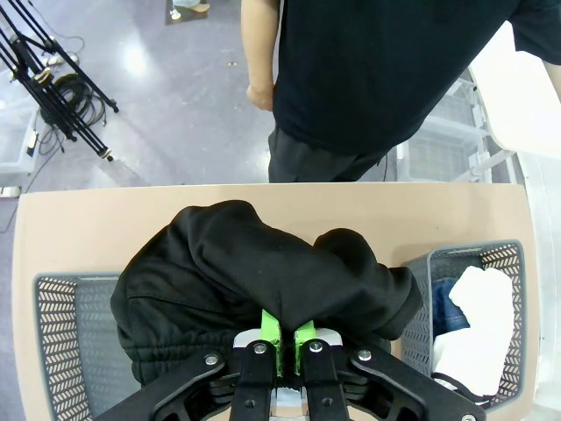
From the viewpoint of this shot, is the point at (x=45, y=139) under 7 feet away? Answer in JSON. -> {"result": true}
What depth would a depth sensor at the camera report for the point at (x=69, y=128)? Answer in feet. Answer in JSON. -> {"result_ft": 4.6}
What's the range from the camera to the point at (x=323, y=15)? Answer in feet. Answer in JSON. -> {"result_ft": 1.2}
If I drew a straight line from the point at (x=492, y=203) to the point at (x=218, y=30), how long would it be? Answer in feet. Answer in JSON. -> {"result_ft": 5.9}
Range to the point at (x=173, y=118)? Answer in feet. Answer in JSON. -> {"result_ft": 5.1}
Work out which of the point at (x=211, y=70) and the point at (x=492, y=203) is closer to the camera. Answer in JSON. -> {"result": "point at (x=492, y=203)"}
